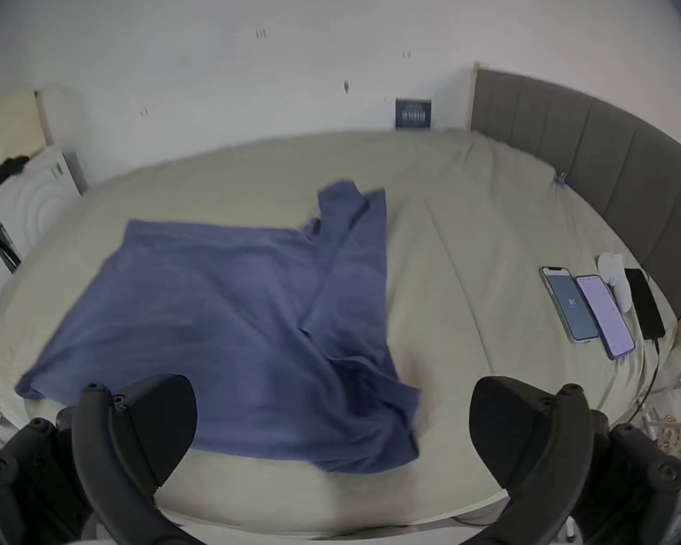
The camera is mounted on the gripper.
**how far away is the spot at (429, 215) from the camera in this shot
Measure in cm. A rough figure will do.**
Estimated at 48 centimeters.

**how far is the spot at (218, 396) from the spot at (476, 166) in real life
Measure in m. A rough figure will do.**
Roughly 0.83 meters in a straight line.

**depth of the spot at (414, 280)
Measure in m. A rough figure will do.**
The depth is 0.36 meters.

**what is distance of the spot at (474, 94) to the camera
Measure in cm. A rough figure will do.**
Around 84 centimeters.

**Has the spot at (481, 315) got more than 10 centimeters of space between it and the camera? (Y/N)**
Y

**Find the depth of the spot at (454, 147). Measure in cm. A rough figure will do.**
Around 80 centimeters.

